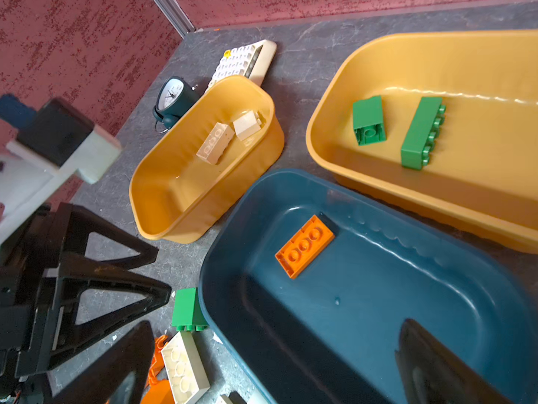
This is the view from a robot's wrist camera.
**Question:** Were the photo reflected across its vertical midline, where would the green brick at [427, 122] end up, left or right?
(a) left
(b) right
**Answer:** a

**Question:** To push the green brick at [427, 122] aside, should the gripper travel along the left or right part of the frame?
(a) right
(b) left
**Answer:** a

**Question:** Someone meant to say 'the left one' of the white block at [190, 385] and the orange brick at [311, 240], as the camera sees them, but said 'the right one' by mistake. Which did they intend, the orange brick at [311, 240] or the white block at [190, 385]?
(a) the orange brick
(b) the white block
**Answer:** b

